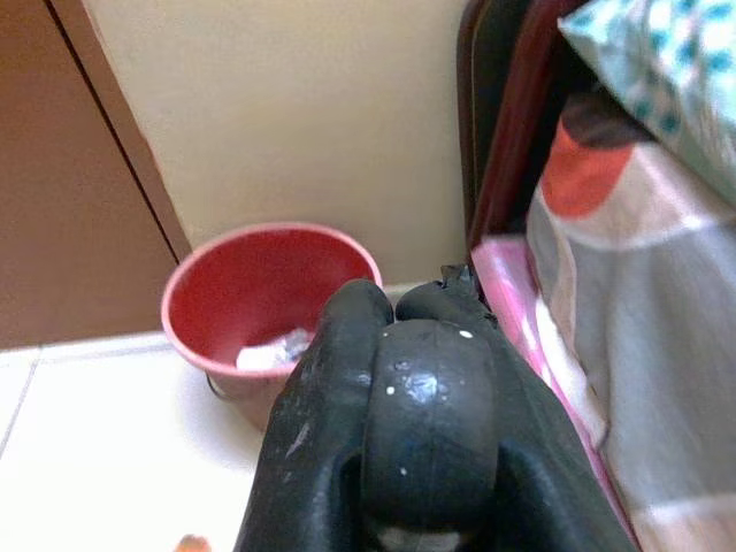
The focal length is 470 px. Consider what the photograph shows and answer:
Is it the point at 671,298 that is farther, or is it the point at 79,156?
the point at 79,156

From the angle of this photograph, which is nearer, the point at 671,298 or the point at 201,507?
the point at 671,298

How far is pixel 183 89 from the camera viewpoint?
0.572 m

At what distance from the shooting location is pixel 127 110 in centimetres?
58.6

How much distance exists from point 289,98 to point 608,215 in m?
0.399

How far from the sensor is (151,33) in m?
0.524

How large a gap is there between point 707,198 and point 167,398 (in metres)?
0.818

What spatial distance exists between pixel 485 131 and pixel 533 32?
15.3 centimetres

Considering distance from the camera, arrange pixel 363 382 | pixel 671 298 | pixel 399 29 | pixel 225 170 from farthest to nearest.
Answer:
1. pixel 225 170
2. pixel 399 29
3. pixel 671 298
4. pixel 363 382

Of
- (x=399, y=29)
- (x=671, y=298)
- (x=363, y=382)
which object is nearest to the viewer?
(x=363, y=382)

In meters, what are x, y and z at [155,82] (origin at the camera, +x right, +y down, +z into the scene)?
(-0.260, -0.226, 0.564)

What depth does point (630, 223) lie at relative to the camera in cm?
38.2

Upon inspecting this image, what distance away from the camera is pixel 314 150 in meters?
0.649

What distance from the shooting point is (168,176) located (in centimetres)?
66.1

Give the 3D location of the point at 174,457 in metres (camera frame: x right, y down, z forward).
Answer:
(-0.319, 0.306, 0.755)

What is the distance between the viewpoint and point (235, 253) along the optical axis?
717 millimetres

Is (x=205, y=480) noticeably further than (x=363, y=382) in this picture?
Yes

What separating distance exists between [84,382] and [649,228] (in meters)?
0.911

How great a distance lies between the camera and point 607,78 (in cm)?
39.7

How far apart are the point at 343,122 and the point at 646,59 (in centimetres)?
36.4

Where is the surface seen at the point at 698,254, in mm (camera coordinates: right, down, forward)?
(230, -10, 327)

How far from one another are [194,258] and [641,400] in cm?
57.7

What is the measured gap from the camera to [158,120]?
600 mm
